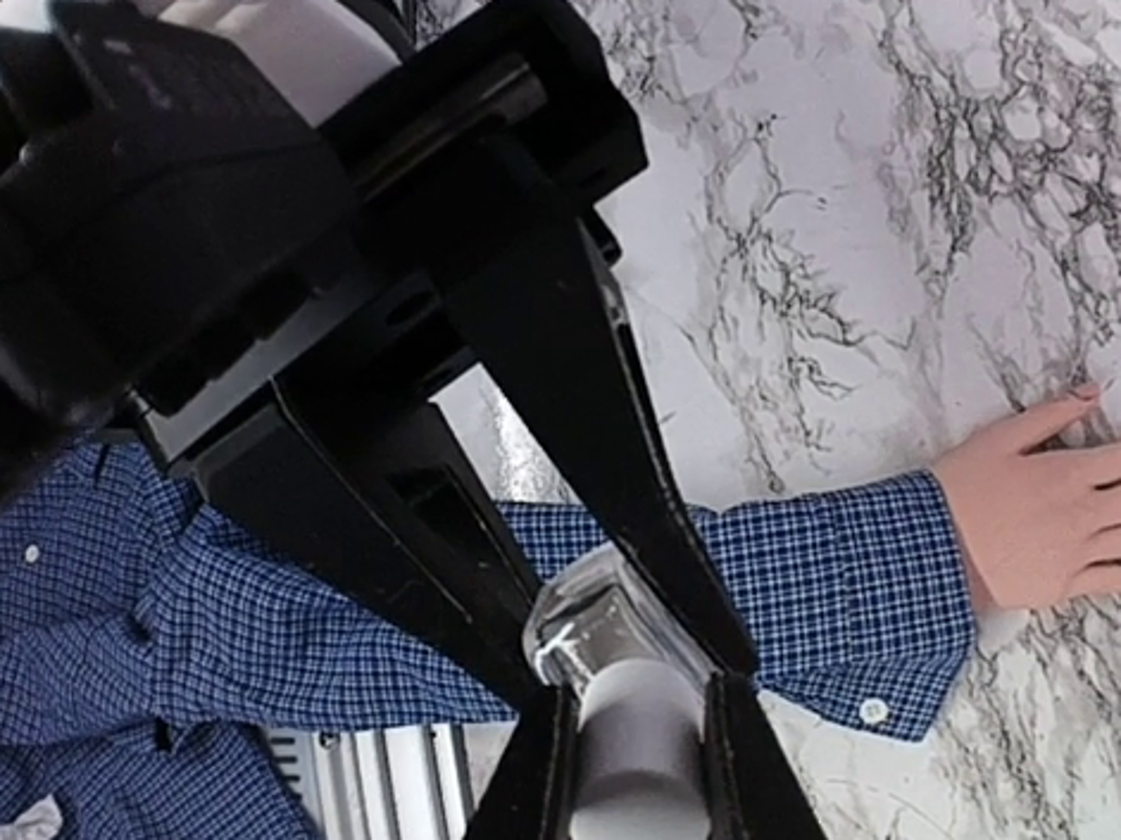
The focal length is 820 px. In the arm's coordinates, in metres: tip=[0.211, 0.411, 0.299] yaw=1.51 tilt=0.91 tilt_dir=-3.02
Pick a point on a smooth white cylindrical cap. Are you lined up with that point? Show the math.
Smooth white cylindrical cap: at (639, 815)
Going straight down, the gripper lands at: (636, 719)
Error right in the image ≈ 0.004 m
Error up in the image ≈ -0.010 m
Image right, in the arm's axes = (cos(yaw), sin(yaw)) = (cos(1.51), sin(1.51)) = (0.061, 0.998)
Image up, in the arm's axes = (-sin(yaw), cos(yaw)) = (-0.998, 0.061)
Move = error right · image right + error up · image up = 0.004 · (0.061, 0.998) + (-0.010) · (-0.998, 0.061) = (0.010, 0.003) m
Target = tip + move = (0.211, 0.411) + (0.010, 0.003) = (0.221, 0.414) m
Distance to move = √(0.010² + 0.003²) = 0.010 m
Lined up (within 0.02 m)? 0.010 < 0.02, so yes
